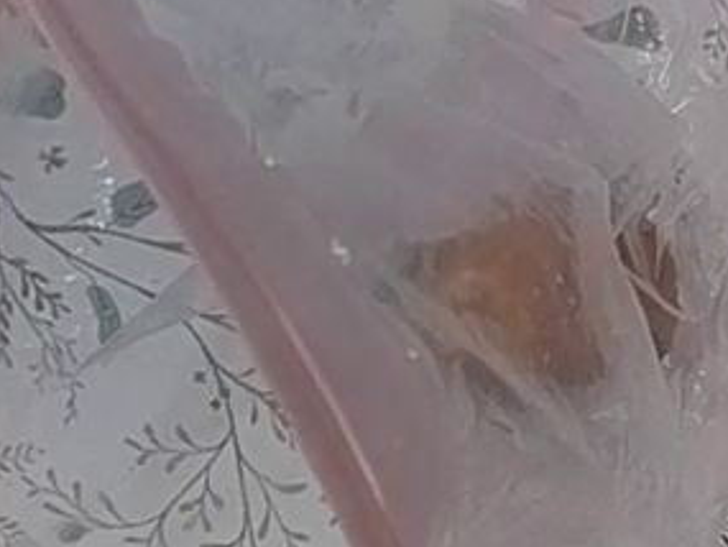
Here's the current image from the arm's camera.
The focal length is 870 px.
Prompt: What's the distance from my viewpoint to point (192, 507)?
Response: 29.1 centimetres

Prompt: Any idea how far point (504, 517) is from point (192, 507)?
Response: 10.5 centimetres

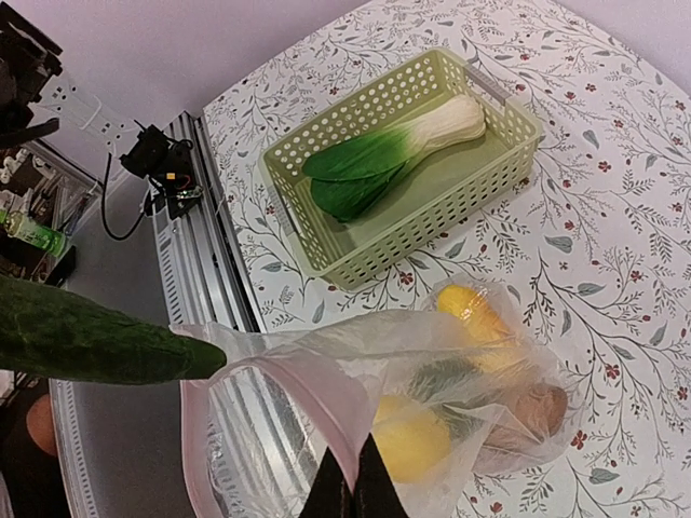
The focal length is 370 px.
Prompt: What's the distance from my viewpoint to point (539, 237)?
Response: 37.0 centimetres

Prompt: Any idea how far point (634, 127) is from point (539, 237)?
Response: 22.6 centimetres

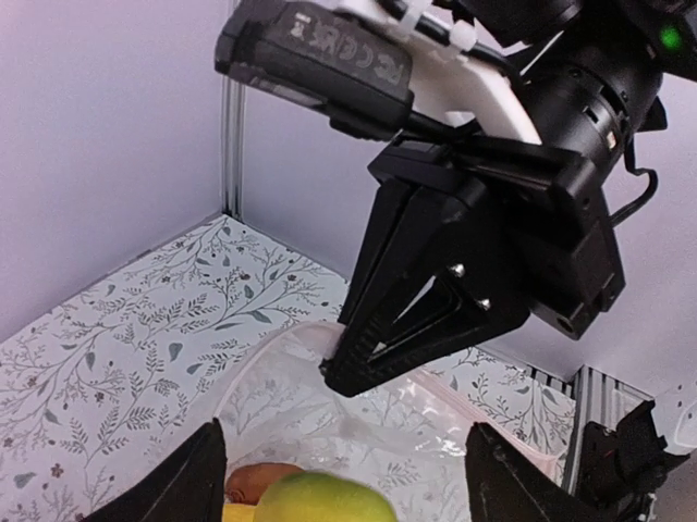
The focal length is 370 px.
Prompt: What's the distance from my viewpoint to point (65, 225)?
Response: 43.1 centimetres

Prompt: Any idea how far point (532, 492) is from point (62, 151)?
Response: 56.2 centimetres

